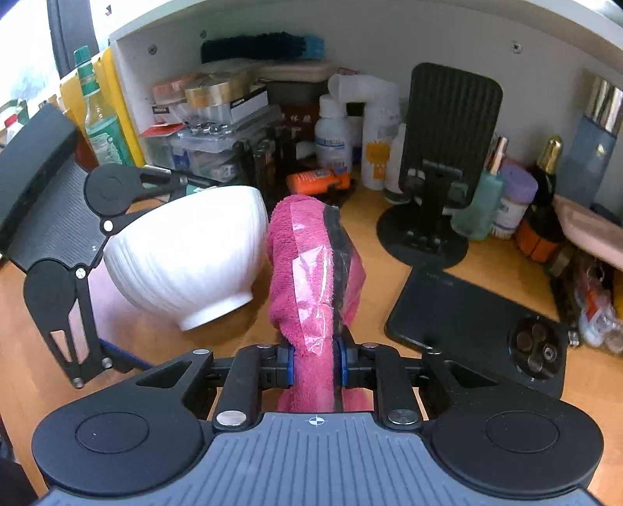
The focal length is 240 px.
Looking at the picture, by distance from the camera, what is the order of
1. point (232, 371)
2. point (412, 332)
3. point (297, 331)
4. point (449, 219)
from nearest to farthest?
point (232, 371) < point (297, 331) < point (412, 332) < point (449, 219)

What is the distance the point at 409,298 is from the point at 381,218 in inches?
4.26

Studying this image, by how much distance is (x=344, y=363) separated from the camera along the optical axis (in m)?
0.091

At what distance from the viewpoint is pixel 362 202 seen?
0.285 m

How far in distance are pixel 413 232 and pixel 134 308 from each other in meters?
0.305

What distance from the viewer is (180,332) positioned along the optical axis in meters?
0.180

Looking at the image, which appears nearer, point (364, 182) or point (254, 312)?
point (254, 312)

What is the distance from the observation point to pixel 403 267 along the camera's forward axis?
211mm

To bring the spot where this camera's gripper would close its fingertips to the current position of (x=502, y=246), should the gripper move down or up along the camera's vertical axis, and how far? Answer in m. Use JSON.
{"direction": "up", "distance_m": 0.053}

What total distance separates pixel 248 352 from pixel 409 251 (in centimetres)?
18.4

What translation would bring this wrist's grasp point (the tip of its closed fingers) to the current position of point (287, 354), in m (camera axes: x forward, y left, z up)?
(-0.038, 0.011, -0.001)

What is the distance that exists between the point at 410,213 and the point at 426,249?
0.196 ft

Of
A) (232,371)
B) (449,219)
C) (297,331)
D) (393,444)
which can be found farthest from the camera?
(449,219)

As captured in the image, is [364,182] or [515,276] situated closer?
[515,276]

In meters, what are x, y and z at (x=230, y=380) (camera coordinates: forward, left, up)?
(0.065, 0.026, -0.037)

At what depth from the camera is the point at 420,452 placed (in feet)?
0.116

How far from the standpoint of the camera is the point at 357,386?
8.6 centimetres

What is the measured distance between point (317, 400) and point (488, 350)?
0.143 meters

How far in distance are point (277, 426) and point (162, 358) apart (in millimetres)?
171

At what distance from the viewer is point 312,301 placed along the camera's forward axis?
0.105 m

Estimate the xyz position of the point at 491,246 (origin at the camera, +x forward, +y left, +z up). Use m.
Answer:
(0.218, -0.202, 0.016)

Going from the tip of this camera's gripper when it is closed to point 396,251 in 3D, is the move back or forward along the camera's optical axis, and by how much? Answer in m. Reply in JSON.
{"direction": "forward", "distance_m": 0.092}

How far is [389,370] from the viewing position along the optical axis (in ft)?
0.235

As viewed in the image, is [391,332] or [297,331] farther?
[391,332]

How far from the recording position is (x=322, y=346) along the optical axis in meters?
0.096

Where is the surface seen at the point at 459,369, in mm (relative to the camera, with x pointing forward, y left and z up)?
(68, -52, -39)

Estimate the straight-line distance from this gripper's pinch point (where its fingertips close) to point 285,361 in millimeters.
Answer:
44
